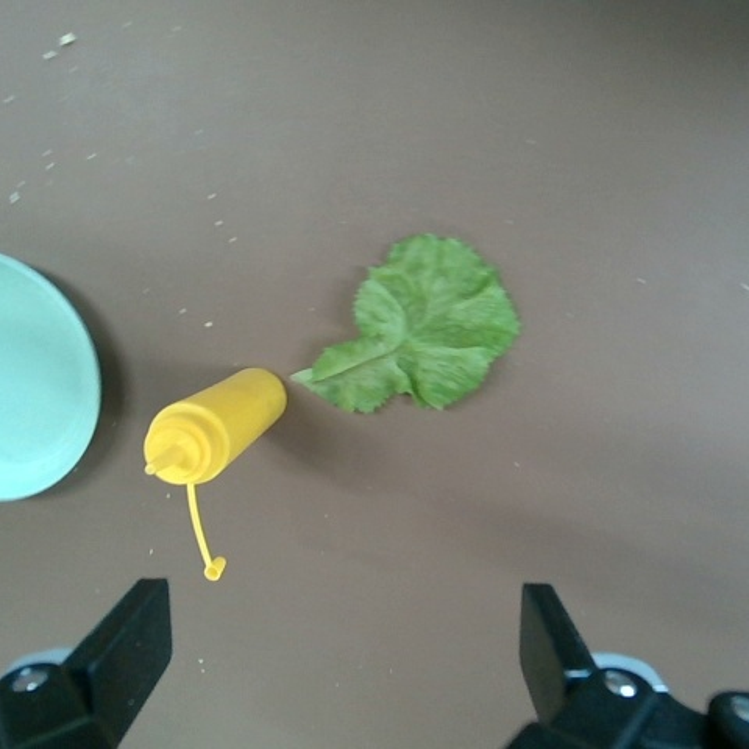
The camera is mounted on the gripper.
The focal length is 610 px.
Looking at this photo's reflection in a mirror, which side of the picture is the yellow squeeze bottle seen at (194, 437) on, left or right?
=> right
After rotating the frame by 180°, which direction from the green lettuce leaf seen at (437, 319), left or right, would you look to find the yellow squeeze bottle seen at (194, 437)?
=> right
